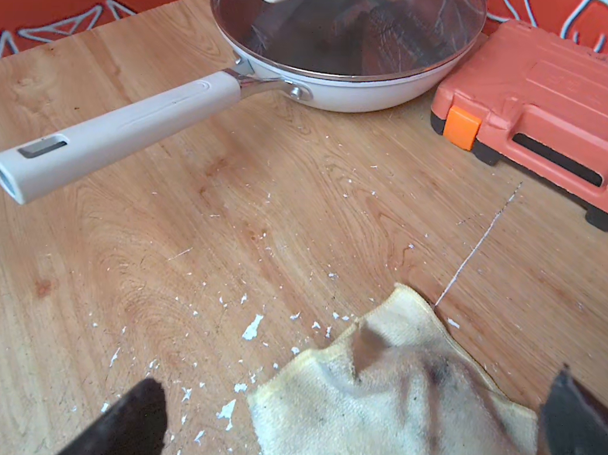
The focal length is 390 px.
required lateral move for the white pan at pixel x=343, y=94 - Left.
the cloth at pixel x=391, y=434 side relative to gripper (left/right) - Right.
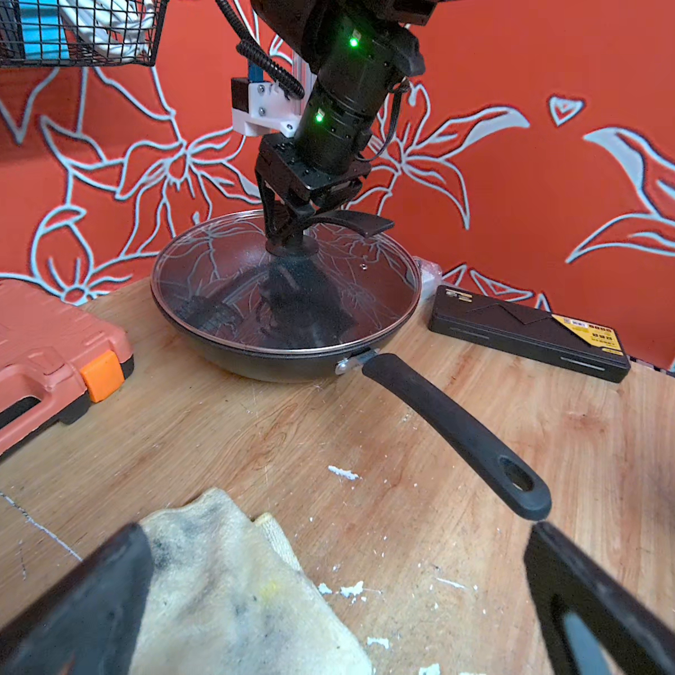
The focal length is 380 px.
required lateral move for the dark frying pan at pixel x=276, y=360 - Left.
the stained cream cloth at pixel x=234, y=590 side relative to gripper (left/right) - Left.
